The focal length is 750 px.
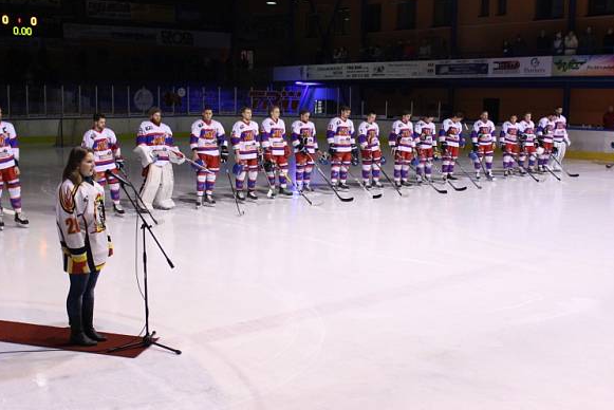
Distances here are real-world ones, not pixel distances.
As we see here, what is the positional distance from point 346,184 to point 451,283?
23.8ft

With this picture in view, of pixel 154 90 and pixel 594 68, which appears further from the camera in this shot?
pixel 154 90

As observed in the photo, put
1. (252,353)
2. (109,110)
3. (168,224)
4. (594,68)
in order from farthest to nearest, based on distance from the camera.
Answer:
(109,110) > (594,68) > (168,224) > (252,353)

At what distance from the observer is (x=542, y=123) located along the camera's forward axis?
16.9 meters

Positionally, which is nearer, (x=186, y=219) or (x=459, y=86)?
(x=186, y=219)

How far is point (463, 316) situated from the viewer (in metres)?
6.00

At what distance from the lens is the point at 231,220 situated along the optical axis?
10262 mm

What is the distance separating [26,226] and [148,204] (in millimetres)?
1989

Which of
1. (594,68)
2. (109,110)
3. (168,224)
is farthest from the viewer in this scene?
(109,110)

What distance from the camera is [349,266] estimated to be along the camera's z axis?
7.60 m

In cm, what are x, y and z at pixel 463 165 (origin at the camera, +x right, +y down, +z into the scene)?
(376, -95, 1839)

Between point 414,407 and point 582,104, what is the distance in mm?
21029

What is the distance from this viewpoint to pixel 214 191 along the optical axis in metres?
12.9

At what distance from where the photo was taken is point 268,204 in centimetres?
1172

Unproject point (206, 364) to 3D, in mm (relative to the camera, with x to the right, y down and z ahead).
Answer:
(-647, 1025, 4795)

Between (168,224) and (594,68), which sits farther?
(594,68)

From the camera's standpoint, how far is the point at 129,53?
30.1 m

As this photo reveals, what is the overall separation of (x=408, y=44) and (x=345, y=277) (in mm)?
21113

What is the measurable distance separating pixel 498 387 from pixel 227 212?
680 cm

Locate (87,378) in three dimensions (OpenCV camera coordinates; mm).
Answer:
(-1336, 1057, 4483)

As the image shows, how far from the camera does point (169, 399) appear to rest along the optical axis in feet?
13.8

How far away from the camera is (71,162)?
4.79m

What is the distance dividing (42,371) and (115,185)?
6.20m
